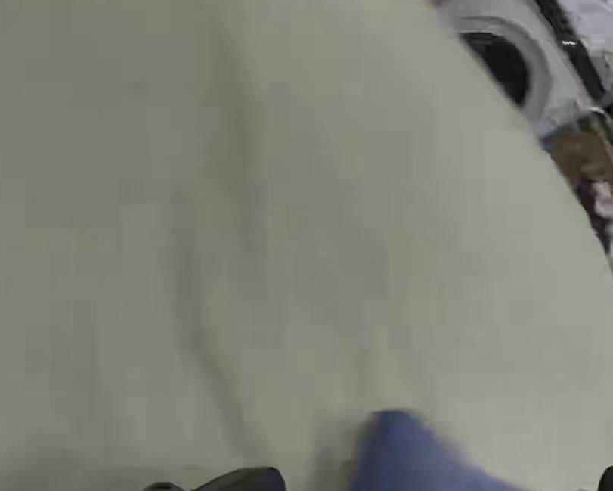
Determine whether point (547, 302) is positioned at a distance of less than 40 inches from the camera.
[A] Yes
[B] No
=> A
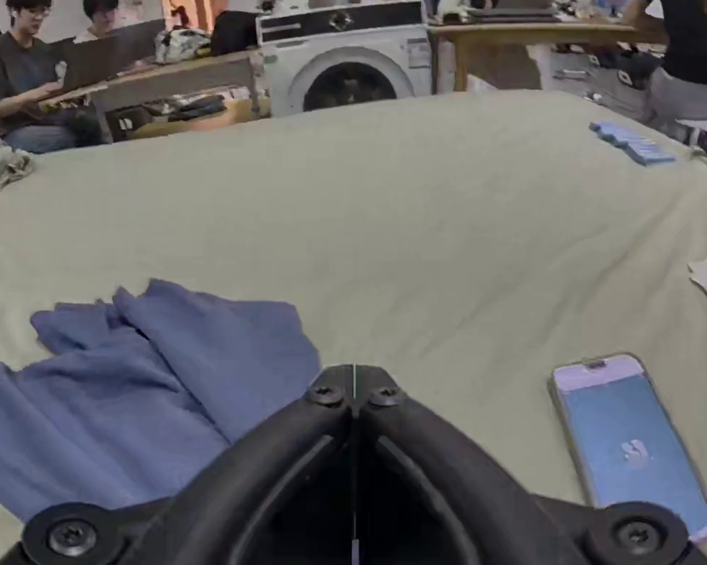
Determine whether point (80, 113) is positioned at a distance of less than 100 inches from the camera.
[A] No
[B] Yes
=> B
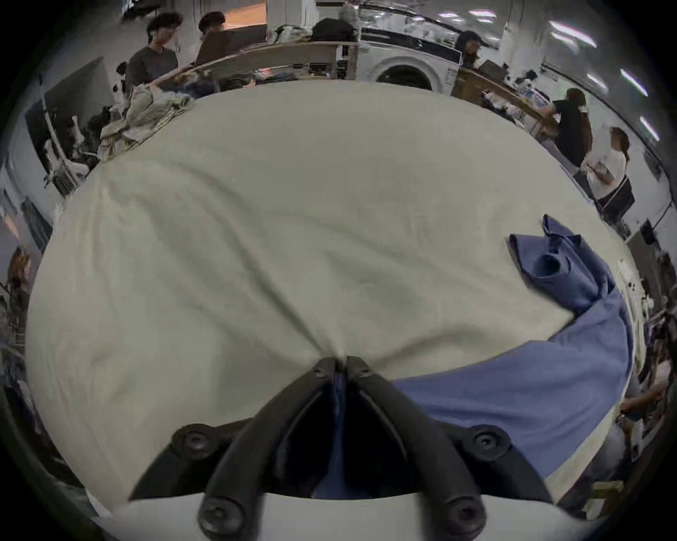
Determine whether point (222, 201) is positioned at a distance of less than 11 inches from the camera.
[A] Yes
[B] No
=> A
